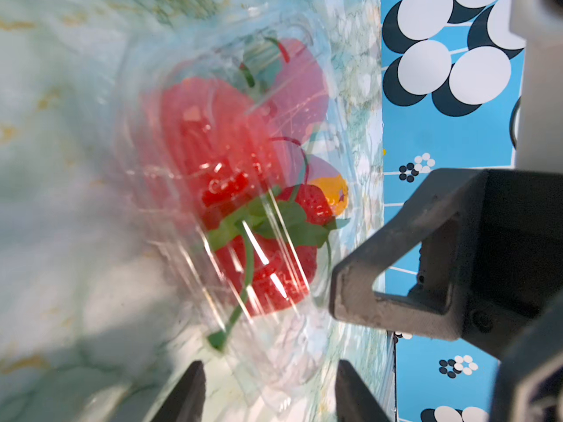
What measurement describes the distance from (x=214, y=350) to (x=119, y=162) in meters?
0.079

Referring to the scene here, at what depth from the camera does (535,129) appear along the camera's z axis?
0.115m

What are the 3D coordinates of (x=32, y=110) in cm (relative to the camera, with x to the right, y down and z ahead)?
(-5.5, -2.1, 6.2)

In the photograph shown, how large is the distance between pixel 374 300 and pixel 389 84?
52.0cm

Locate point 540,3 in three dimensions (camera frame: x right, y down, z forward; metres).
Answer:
(0.081, -0.061, 0.097)

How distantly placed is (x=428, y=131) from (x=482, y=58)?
0.396 feet

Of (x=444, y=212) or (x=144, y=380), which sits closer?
(x=144, y=380)

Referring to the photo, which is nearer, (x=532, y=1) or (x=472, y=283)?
(x=532, y=1)

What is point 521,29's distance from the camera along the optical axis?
10.3 cm

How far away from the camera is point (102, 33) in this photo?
7.4 cm

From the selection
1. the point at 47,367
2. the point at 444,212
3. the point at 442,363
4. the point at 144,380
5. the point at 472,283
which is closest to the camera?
the point at 47,367

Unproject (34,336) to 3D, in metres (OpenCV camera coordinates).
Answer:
(-0.056, 0.027, 0.064)

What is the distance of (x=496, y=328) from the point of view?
12.1cm

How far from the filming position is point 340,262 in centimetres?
9.3

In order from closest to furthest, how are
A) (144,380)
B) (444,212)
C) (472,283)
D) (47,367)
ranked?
(47,367)
(144,380)
(444,212)
(472,283)

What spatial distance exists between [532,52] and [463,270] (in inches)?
3.02

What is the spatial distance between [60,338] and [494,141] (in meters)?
0.592

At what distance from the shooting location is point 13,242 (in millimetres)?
60

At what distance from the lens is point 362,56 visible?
13.88 inches

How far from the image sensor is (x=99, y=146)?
2.95 inches

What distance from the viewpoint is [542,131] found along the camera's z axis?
0.114 metres

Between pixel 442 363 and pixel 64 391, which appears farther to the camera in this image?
pixel 442 363

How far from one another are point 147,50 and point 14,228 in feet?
0.191
